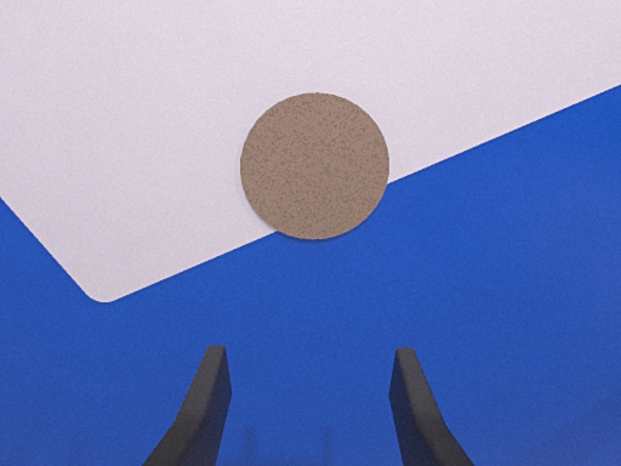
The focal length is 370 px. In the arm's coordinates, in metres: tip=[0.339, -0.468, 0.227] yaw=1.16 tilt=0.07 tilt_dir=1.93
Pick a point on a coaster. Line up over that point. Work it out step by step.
Coaster: at (314, 165)
Spot straight below the gripper: (299, 184)
Offset right in the picture ≈ 0.011 m
Offset up in the picture ≈ 0.013 m
Picture right, in the arm's axes = (cos(yaw), sin(yaw)) = (cos(1.16), sin(1.16)) = (0.399, 0.917)
Picture up, in the arm's axes = (-sin(yaw), cos(yaw)) = (-0.917, 0.399)
Move = offset right × picture right + offset up × picture up = 0.011 × (0.399, 0.917) + 0.013 × (-0.917, 0.399) = (-0.008, 0.015) m
Goal = tip + move = (0.339, -0.468) + (-0.008, 0.015) = (0.331, -0.453) m
Distance to move = √((-0.008)² + 0.015²) = 0.017 m
Lined up before moving (within 0.02 m)? 0.017 < 0.02, so yes
